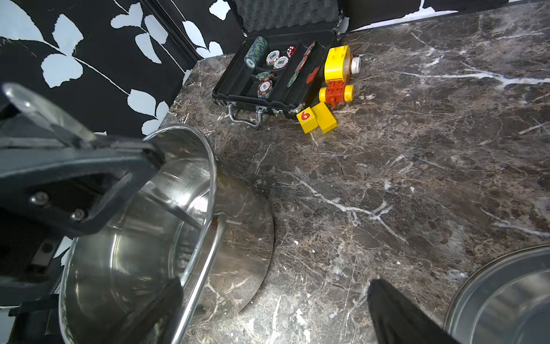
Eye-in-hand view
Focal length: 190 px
Checking: how far is the spot at pixel (496, 218) from my camera right now?
about 0.223 m
which of the spot at pixel (494, 41) and the spot at pixel (210, 313) does the camera see from farther away
the spot at pixel (494, 41)
Now find how far the spot at pixel (210, 313) is from the spot at pixel (494, 41).
about 0.556 m
Depth estimate for the spot at pixel (92, 301), please.
about 0.256 m
Find the distance between the spot at pixel (396, 200) and the camera.
about 0.273 m
